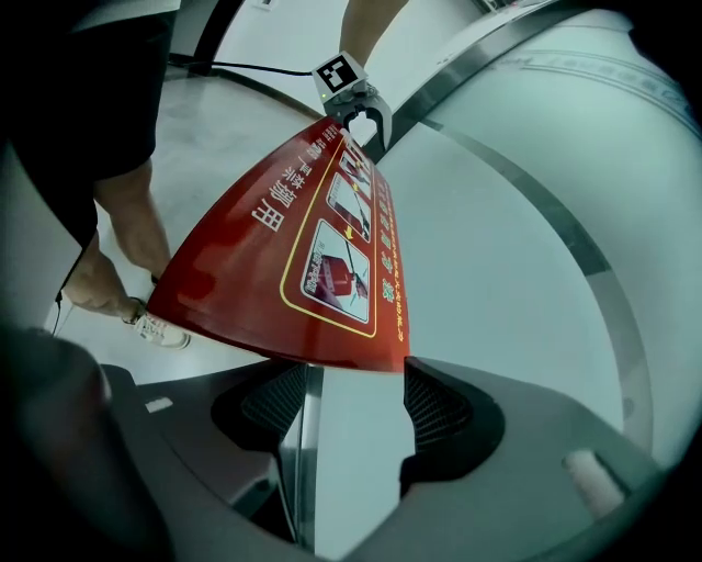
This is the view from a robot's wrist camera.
Input: Which is at a greater distance from the camera, the spot at pixel (227, 177) or the spot at pixel (475, 202)?
Output: The spot at pixel (227, 177)
Input: If you measured from the camera, how much farther would the spot at pixel (420, 141) be than the spot at pixel (486, 198)?
Output: 11.0in
Input: Range to the spot at pixel (497, 200)?
Output: 9.5in
Input: Pick the nearer of the spot at pixel (264, 147) and the spot at pixel (491, 188).
Output: The spot at pixel (491, 188)
